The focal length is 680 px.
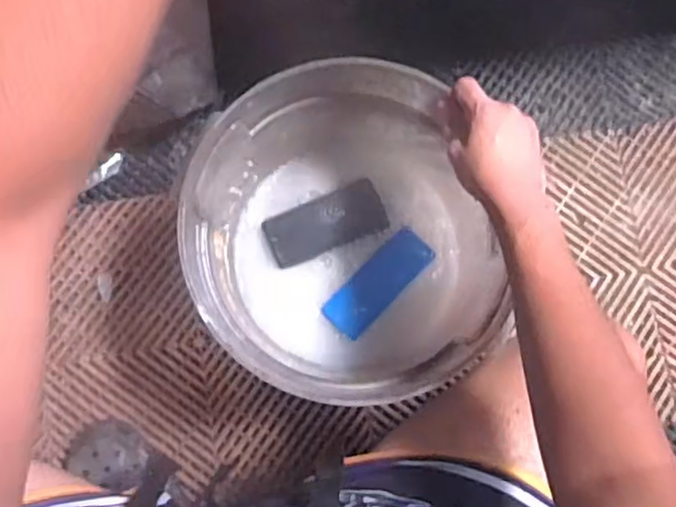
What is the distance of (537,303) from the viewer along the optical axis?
1.648 feet

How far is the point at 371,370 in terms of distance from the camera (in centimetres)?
76.9

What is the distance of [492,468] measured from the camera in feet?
1.903

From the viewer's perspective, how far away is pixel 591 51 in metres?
0.943

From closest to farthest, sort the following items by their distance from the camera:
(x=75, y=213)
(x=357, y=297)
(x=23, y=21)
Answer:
(x=23, y=21)
(x=357, y=297)
(x=75, y=213)

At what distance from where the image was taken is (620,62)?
37.03 inches

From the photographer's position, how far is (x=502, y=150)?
1.887 feet

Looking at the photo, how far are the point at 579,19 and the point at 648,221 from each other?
0.975ft

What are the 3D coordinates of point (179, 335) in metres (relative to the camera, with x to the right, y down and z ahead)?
(-0.201, 0.104, 0.872)

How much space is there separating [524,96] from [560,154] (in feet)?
0.308

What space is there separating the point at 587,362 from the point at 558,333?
0.103ft

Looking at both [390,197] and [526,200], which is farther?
[390,197]

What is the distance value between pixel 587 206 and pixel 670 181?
0.118m

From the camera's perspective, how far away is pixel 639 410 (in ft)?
1.394

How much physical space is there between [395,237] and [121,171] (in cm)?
38.0

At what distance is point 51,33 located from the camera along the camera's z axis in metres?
0.225

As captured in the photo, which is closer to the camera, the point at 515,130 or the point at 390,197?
the point at 515,130

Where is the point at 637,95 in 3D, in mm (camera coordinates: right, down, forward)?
(413, -217, 933)

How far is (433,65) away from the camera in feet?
3.125

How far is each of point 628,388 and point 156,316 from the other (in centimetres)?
60.4

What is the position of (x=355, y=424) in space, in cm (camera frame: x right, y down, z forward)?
(2.2, 21.4, 86.0)

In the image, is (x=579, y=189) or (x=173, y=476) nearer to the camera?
(x=173, y=476)

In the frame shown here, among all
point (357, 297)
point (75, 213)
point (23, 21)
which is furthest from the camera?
point (75, 213)
